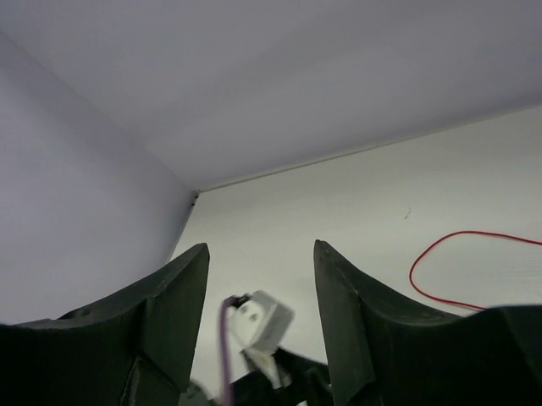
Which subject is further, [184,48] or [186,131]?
[186,131]

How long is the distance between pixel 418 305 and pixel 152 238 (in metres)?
0.976

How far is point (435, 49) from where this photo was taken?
1.758 feet

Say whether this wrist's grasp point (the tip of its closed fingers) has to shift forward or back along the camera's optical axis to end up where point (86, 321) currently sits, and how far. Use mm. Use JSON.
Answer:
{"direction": "back", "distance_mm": 84}

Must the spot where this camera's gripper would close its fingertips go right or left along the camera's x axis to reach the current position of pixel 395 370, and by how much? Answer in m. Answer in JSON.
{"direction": "right", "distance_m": 0.026}

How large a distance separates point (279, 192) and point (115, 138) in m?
0.487

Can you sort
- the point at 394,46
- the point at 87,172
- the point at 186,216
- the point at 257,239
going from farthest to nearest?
1. the point at 186,216
2. the point at 87,172
3. the point at 257,239
4. the point at 394,46

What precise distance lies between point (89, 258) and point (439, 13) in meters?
0.890

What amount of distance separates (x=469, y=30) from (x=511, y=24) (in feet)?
0.169

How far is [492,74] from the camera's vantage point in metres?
0.541

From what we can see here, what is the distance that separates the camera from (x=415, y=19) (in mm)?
509

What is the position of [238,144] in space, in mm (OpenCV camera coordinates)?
(-88, -158, 862)

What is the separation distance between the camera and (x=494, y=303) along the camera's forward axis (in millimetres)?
421

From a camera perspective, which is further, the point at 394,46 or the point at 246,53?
the point at 246,53

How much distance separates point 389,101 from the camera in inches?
25.24

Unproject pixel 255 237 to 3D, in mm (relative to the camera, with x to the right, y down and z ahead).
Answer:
(-40, 73, 772)

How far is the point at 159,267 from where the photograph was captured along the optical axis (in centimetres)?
97.7

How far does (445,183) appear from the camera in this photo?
0.566 meters

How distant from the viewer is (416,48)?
1.783ft

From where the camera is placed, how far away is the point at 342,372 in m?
0.090

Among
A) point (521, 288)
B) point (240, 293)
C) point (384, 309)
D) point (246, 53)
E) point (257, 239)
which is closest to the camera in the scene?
point (384, 309)

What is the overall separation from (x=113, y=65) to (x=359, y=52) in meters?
0.549

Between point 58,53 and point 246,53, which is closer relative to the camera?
point 246,53

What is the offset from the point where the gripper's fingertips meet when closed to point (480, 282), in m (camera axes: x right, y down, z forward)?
(0.284, 0.085, 0.295)

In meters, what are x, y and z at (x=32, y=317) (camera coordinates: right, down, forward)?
(-0.530, 0.248, 0.730)

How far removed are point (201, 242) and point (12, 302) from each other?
0.423 m

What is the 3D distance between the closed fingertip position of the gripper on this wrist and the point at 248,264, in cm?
59.5
